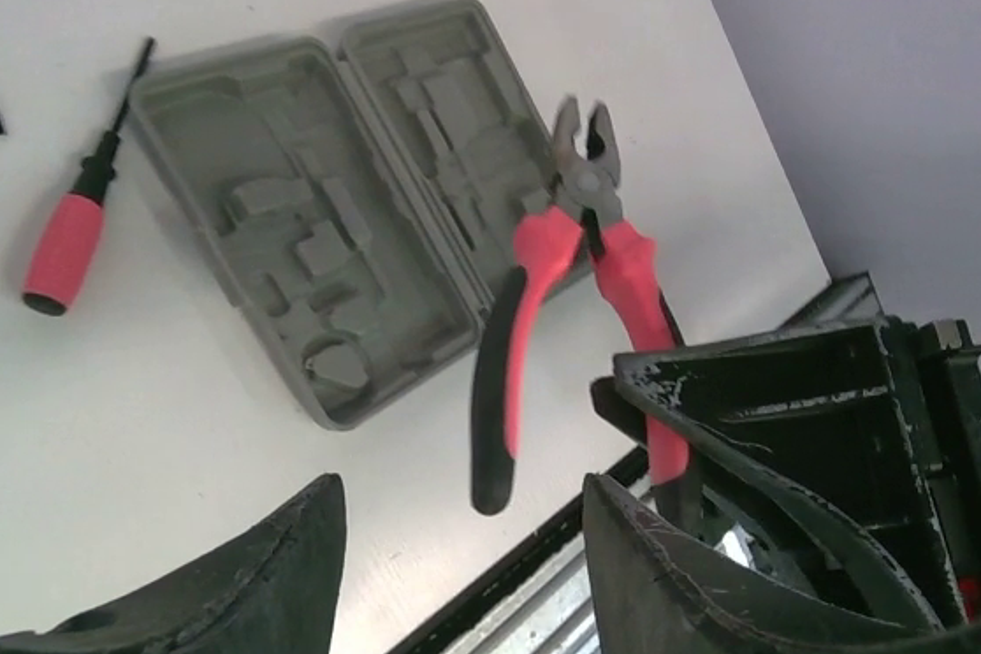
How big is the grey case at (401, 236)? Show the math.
True size ≈ 20.0 cm
Endpoints: (294, 41), (465, 351)
Size in the image = √((465 − 294)² + (351 − 41)²) = 354 px
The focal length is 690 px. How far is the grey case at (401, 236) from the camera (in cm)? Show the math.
Distance from the camera = focal length × true size / size in the image = 690 × 20.0 / 354 = 39.0 cm
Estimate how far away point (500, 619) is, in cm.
42.5
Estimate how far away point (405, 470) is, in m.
0.405
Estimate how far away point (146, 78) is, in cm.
33.5
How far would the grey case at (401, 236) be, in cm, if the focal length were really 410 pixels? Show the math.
Distance from the camera = focal length × true size / size in the image = 410 × 20.0 / 354 = 23.2 cm
